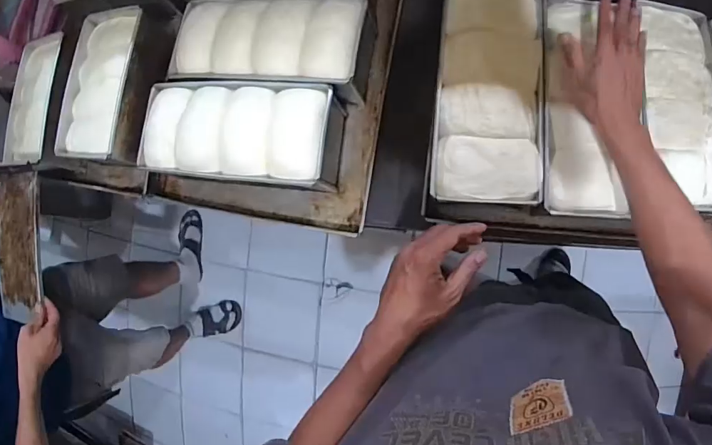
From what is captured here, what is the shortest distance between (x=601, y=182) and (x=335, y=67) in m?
0.399

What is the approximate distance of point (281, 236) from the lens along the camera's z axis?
161.4 cm

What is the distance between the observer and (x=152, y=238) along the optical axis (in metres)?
1.699

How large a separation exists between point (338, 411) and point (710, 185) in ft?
1.928

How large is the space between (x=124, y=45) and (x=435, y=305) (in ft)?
2.052

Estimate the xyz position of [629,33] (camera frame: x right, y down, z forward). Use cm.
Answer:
(33.3, -23.3, 42.9)

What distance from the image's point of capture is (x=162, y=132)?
0.645m

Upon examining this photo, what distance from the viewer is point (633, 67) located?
42.4cm

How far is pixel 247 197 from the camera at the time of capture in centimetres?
76.7

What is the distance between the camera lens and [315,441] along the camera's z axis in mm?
440

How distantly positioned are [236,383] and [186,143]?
130.5 centimetres

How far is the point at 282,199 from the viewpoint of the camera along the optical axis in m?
0.744

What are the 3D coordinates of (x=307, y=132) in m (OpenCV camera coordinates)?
(-0.069, -0.123, 0.597)

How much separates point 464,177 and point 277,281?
1.172m

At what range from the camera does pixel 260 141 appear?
613 mm

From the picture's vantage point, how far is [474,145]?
1.791 feet

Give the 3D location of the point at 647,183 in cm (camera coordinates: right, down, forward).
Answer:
(30.6, -3.6, 38.8)
